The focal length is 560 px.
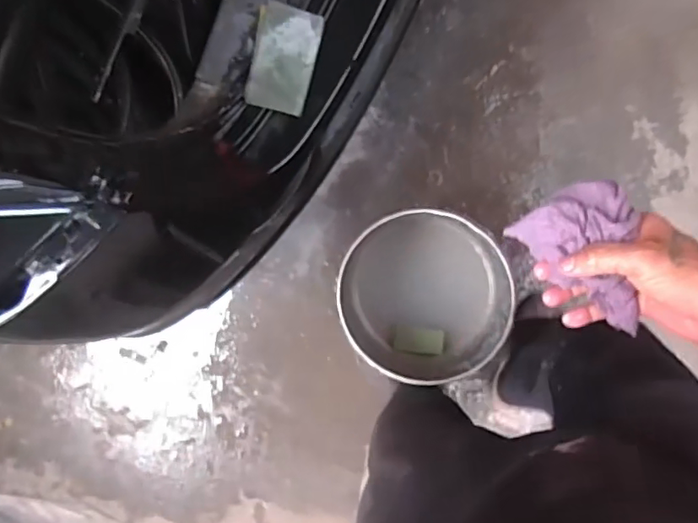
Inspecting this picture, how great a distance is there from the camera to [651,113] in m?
1.211

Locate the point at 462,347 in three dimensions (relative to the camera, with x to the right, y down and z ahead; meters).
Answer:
(0.224, 0.171, 1.138)

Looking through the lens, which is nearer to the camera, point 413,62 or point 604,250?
point 604,250

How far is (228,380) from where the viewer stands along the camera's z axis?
135.0 cm

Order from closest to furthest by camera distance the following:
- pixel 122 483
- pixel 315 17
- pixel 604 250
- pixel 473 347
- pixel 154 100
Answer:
1. pixel 604 250
2. pixel 315 17
3. pixel 154 100
4. pixel 473 347
5. pixel 122 483

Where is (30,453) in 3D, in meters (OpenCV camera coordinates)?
(-0.804, 0.483, 1.398)

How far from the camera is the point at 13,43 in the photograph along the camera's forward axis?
0.658m

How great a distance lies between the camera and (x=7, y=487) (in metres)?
1.393

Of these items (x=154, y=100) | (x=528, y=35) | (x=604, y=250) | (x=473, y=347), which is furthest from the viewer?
(x=528, y=35)

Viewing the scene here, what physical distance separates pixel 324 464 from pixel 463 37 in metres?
1.050

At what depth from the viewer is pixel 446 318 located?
1140mm

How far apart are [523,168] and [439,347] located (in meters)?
0.453

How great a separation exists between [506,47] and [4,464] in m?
1.588

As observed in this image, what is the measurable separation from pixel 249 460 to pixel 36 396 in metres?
0.565

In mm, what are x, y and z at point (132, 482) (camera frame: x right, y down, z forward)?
(-533, 542, 1378)

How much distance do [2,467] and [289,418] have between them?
0.752 m

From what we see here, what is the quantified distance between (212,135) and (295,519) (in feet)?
3.479

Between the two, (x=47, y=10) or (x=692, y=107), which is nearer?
(x=47, y=10)

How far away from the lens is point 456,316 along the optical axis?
1.136 meters

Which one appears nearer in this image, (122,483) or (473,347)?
(473,347)

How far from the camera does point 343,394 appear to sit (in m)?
1.354

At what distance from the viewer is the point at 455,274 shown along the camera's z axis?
1126 mm

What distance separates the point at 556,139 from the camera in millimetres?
1252
